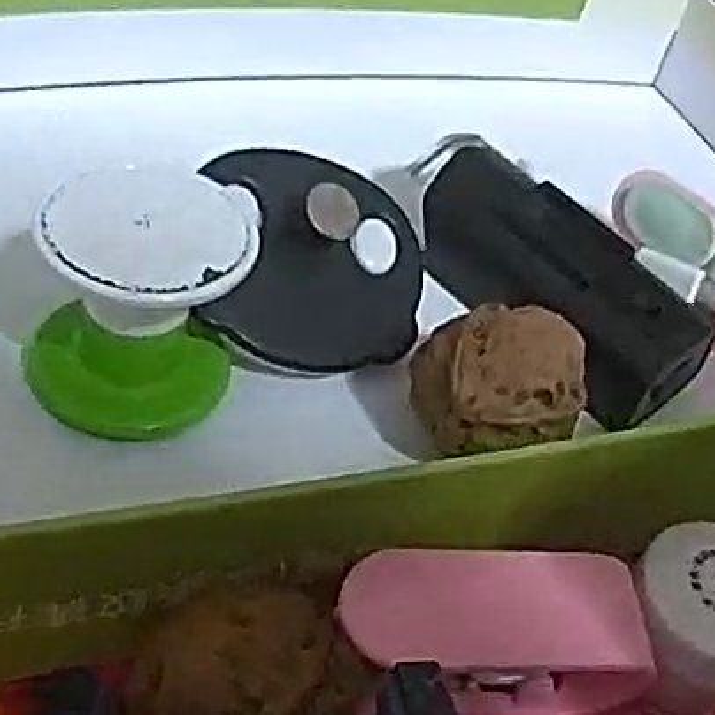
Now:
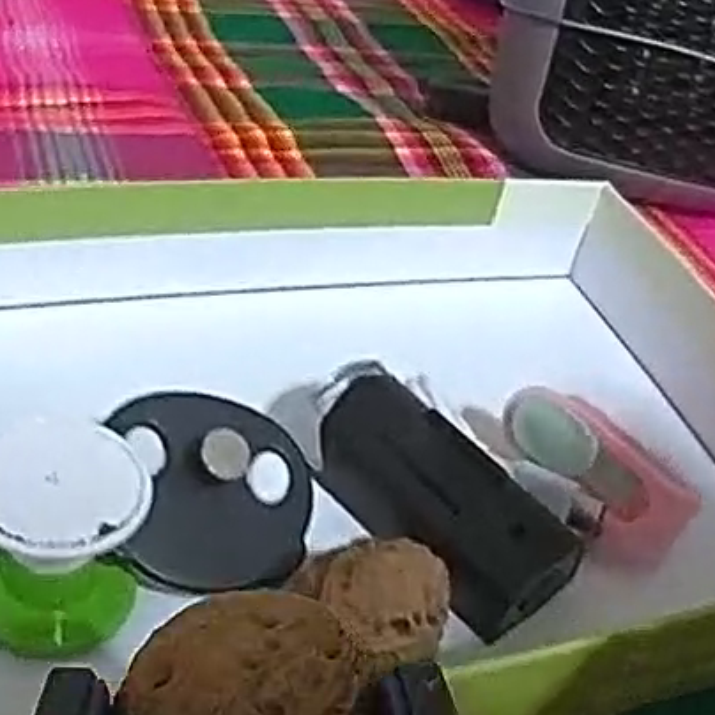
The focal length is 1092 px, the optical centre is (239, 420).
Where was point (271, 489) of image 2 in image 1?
[377, 258]
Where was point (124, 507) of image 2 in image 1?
[229, 253]
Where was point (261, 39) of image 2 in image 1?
out of view
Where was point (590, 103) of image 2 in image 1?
out of view
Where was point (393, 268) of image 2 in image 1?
[481, 60]
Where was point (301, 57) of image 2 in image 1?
out of view
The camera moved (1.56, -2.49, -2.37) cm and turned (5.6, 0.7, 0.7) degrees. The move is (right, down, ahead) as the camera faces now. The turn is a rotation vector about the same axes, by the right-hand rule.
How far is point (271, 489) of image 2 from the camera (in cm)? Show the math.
Match in image 1: (377, 258)
Lens distortion: small
Without the rotation = (377, 258) rotated by (-5.6, -0.7, -0.7) degrees = (361, 364)
Shift in y = 364 - 489 = -125 px
Pixels from centre = 364 - 420 = -56 px
Depth = (focal length * move down - pixels from centre * move ahead) / shift = (1092 * (-2.49) - (-56) * (-2.37)) / (-125) = (-2719.08 - 132.72) / (-125) = -2851.8 / (-125) = 22.8 cm
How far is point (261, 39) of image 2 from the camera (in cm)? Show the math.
Match in image 1: out of view, so can't triangulate
Depth ~ 44.5 cm
